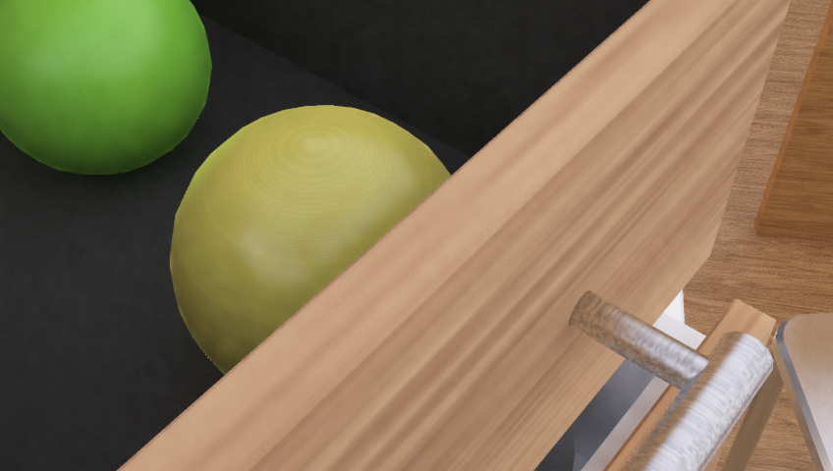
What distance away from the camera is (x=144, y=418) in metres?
0.240

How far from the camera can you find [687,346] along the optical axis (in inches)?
7.49

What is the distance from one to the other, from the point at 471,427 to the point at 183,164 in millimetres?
151

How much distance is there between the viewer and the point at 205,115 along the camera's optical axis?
0.314 metres

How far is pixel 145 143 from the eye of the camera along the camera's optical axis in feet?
0.896

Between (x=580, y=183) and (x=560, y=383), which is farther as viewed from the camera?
(x=560, y=383)

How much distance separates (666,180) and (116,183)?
0.160m

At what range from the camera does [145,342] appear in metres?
0.255

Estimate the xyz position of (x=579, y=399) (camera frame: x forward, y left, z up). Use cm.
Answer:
(23.5, -3.7, -3.7)

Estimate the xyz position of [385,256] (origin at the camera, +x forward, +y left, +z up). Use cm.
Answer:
(14.3, 0.4, -0.3)

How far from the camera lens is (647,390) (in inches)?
11.08

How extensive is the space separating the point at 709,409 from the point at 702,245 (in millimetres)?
93

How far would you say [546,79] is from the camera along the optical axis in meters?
0.264

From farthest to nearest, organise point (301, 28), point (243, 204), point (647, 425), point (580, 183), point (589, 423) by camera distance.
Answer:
point (589, 423) → point (301, 28) → point (647, 425) → point (243, 204) → point (580, 183)

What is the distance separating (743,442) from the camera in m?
1.282

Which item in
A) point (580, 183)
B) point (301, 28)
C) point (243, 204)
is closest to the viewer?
point (580, 183)

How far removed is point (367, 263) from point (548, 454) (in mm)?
178

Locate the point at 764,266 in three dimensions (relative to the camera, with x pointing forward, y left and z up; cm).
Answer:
(182.2, -61.1, -5.4)

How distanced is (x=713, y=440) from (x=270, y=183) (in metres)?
0.094

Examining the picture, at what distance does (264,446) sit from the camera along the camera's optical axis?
123 mm

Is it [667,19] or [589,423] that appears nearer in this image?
[667,19]

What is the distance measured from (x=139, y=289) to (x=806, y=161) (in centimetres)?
163.7

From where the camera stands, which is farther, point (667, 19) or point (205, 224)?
point (205, 224)
